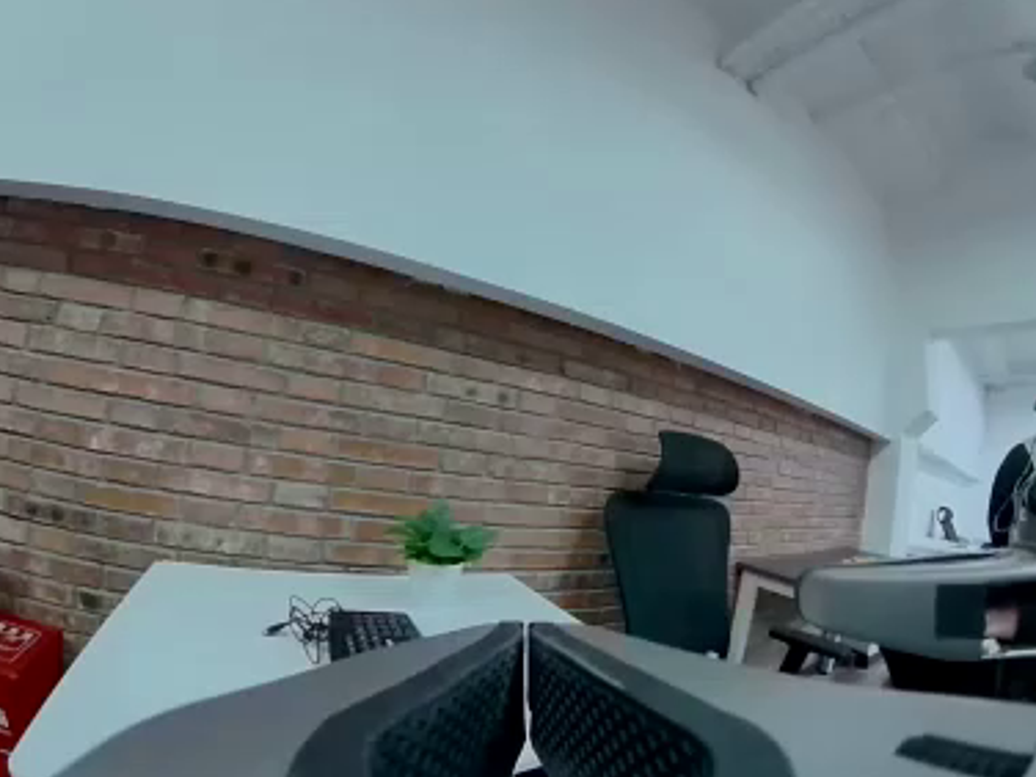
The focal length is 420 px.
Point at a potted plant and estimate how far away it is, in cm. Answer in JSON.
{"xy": [436, 546], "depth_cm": 69.3}
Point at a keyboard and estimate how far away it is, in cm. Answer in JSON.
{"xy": [356, 632], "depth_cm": 55.5}
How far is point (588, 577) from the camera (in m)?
1.18
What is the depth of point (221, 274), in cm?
75.4
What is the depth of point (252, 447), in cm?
79.1
